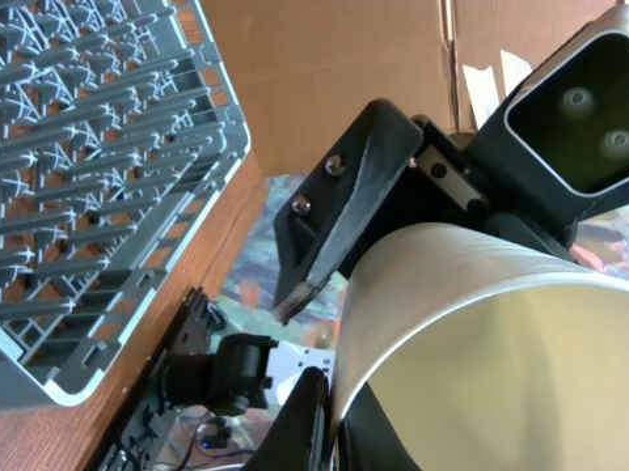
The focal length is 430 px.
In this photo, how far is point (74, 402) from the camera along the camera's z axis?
33.0cm

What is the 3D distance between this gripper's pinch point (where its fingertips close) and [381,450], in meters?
0.037

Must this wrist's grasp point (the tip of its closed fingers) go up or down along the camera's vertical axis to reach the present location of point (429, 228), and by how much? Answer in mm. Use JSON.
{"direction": "up", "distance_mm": 37}

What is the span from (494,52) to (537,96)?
2.390ft

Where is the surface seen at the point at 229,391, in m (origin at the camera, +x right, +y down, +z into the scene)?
(-0.093, 0.174, 0.474)

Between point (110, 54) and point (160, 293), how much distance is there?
30.8cm

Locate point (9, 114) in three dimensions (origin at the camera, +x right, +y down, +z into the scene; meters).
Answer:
(-0.276, -0.110, 0.394)

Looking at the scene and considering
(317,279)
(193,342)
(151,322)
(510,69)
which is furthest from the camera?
(510,69)

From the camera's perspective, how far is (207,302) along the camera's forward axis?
664mm

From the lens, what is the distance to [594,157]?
0.131m

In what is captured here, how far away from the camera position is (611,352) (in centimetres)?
10.9

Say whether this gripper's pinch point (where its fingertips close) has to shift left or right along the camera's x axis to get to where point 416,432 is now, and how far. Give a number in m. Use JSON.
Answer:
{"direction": "right", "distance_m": 0.028}

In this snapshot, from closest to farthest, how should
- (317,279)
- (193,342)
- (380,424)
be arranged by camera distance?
(380,424) → (317,279) → (193,342)

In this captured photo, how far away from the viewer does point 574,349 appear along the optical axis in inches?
4.72

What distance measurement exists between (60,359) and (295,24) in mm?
673

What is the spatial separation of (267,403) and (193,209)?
0.845ft

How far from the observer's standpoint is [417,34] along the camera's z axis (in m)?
0.758

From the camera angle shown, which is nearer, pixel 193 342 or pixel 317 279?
pixel 317 279

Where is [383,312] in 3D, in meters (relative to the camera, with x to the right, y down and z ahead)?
(0.015, 0.016, 0.090)

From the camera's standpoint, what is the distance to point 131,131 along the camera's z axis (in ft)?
1.793

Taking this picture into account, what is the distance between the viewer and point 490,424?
5.18 inches

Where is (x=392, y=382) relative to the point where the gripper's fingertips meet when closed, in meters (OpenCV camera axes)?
(0.023, 0.015, 0.044)

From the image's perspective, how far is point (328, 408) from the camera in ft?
0.259

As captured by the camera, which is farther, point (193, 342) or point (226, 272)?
point (226, 272)

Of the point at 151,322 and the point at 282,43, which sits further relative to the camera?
the point at 282,43

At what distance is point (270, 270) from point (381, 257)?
3.336 ft

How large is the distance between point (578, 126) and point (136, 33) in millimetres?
611
